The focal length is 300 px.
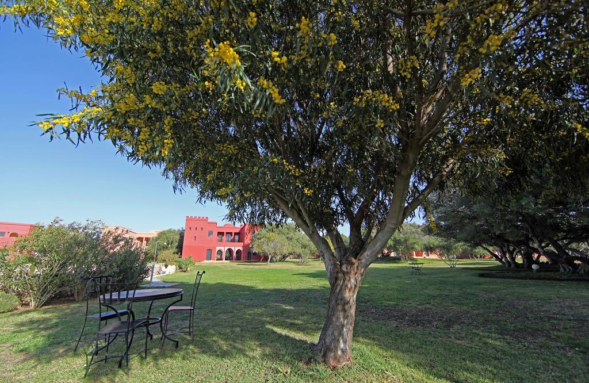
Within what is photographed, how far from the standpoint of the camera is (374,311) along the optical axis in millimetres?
8570

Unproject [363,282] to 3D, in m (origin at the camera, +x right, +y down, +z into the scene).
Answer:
(3.80, 4.99, 16.42)

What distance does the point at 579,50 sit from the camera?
3369 mm

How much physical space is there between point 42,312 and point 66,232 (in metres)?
2.96

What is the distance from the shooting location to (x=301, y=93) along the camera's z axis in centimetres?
473

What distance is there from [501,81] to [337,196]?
3.04m

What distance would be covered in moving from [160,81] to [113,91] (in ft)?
2.35

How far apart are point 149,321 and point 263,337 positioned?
7.10ft

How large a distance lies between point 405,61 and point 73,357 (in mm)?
6643

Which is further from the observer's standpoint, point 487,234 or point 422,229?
point 422,229

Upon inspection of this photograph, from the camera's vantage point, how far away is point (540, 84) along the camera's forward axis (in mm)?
3971

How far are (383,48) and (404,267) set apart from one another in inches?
1234

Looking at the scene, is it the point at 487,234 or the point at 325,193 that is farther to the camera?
the point at 487,234

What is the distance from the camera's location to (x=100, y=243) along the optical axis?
448 inches

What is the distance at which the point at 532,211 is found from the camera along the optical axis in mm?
12398

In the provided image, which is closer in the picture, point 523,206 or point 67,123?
point 67,123

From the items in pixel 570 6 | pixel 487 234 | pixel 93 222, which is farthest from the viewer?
pixel 487 234

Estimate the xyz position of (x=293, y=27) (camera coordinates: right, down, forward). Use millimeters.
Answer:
(-10, -1966, 3590)

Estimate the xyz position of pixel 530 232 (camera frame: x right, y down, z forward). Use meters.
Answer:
(13.24, 2.31, 16.81)

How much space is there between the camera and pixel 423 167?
203 inches

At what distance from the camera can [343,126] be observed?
4762 millimetres

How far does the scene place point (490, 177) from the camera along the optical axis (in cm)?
480

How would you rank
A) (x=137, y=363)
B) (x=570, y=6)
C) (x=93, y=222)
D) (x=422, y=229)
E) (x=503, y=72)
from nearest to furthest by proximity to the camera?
(x=570, y=6)
(x=503, y=72)
(x=137, y=363)
(x=93, y=222)
(x=422, y=229)
